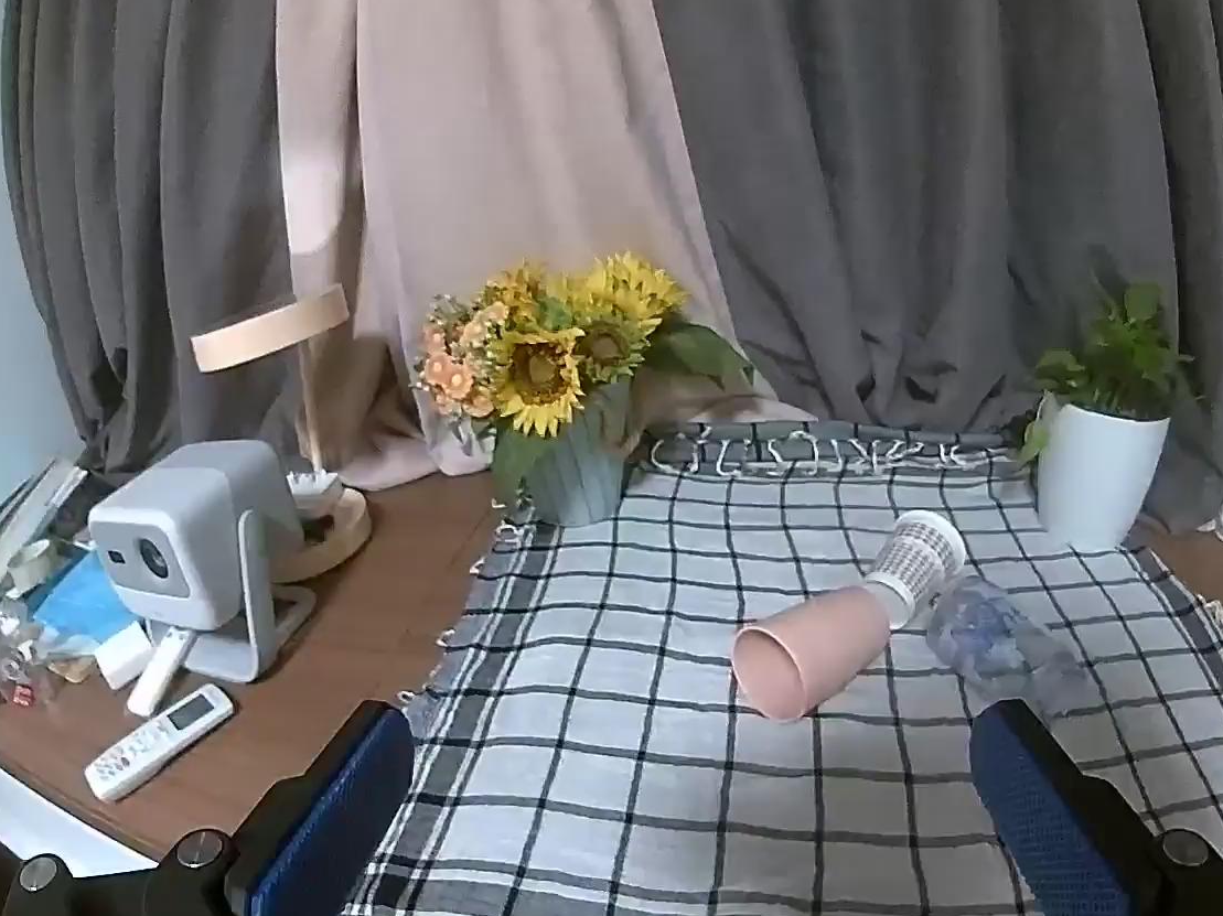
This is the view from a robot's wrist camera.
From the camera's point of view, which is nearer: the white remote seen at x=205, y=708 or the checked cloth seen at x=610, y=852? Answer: the checked cloth
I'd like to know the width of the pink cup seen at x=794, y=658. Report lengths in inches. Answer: 2.7 in
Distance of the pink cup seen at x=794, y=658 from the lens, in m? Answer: 0.432 m
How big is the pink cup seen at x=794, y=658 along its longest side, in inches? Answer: 4.8 in
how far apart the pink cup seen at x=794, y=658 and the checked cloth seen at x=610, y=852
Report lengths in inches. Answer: 6.7 in
